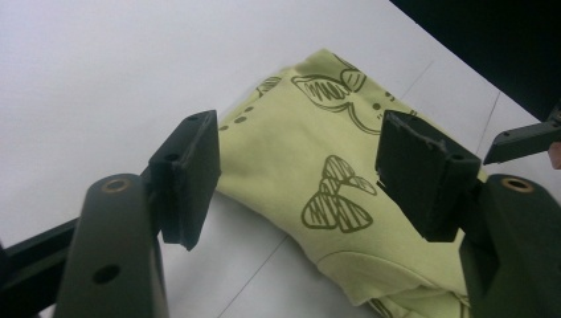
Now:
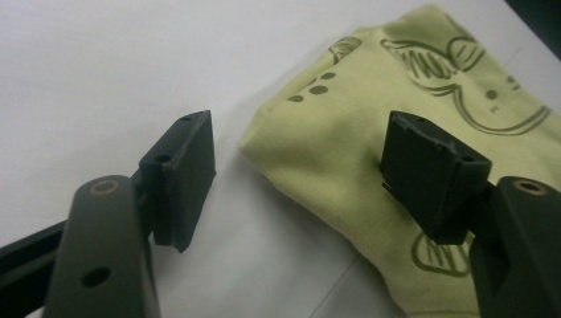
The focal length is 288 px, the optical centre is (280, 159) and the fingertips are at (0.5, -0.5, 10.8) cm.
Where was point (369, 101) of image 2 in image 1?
[281, 123]
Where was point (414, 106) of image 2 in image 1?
[319, 122]
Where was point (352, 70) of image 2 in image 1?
[267, 103]
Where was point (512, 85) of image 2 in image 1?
[389, 98]
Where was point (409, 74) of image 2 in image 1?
[314, 99]
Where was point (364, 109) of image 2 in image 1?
[276, 129]
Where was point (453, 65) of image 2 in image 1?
[346, 89]
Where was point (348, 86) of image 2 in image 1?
[262, 115]
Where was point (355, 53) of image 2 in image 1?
[274, 89]
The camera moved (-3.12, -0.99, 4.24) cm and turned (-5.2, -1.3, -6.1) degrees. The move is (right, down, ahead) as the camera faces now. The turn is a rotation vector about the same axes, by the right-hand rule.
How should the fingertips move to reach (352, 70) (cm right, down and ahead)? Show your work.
In image 1: (267, 103)
Lens distortion: small
With the camera's turn undone = (267, 103) rotated by (5.2, 1.3, 6.1) degrees = (281, 75)
Disparity in x = 281 - 352 = -71 px
Pixels from centre = 281 - 280 = 1 px
Depth = (focal length × move right - pixels from centre × move ahead) / disparity = (288 × (-3.12) - 1 × 4.24) / (-71) = (-898.56 - 4.24) / (-71) = -902.8 / (-71) = 12.7 cm
Right of the camera = (x - centre x) × depth / focal length = (352 - 280) × 12.7 / 288 = 3.2 cm
Down from the camera = (y - centre y) × depth / focal length = (70 - 159) × 12.7 / 288 = -3.9 cm
From the fingertips = (right, down, depth) - fingertips = (3.2, -3.9, 12.7) - (0.5, -0.5, 10.8) = (2.7, -3.4, 1.9) cm
Between the fingers? no
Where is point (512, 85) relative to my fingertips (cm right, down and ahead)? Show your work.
In image 1: (389, 98)
Lens distortion: small
With the camera's turn undone = (389, 98) rotated by (5.2, 1.3, 6.1) degrees = (407, 82)
Disparity in x = 407 - 512 = -105 px
Pixels from centre = 407 - 280 = 127 px
Depth = (focal length × move right - pixels from centre × move ahead) / disparity = (288 × (-3.12) - 127 × 4.24) / (-105) = (-898.56 - 538.48) / (-105) = -1437.04 / (-105) = 13.7 cm
Right of the camera ≈ 11.2 cm
Down from the camera ≈ -3.5 cm
From the fingertips = (right, down, depth) - fingertips = (11.2, -3.5, 13.7) - (0.5, -0.5, 10.8) = (10.7, -3.0, 2.9) cm
Between the fingers? no
